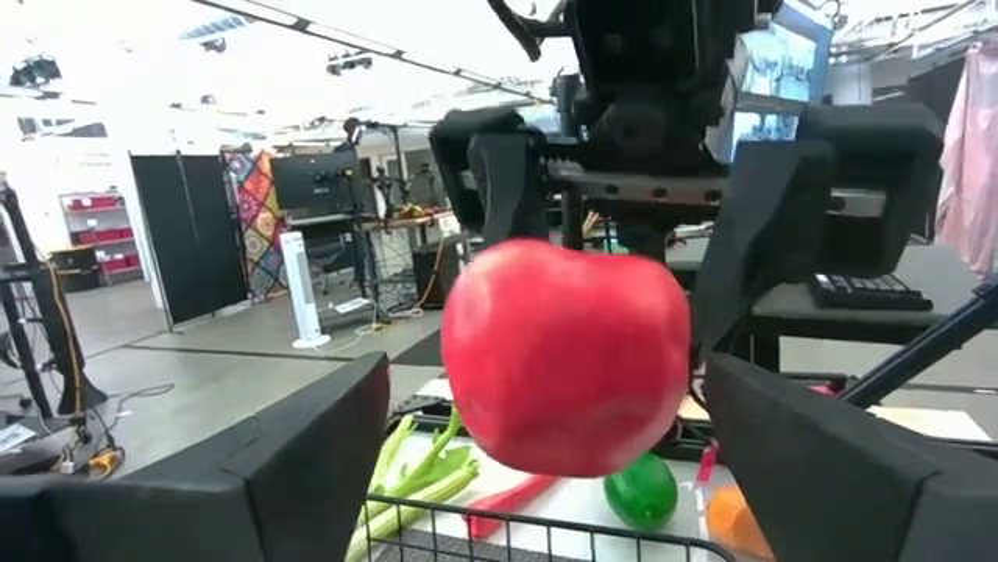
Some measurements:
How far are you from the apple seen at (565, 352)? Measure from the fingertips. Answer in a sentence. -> Measured at the fingertips, my distance to the apple seen at (565, 352) is 0.5 inches.
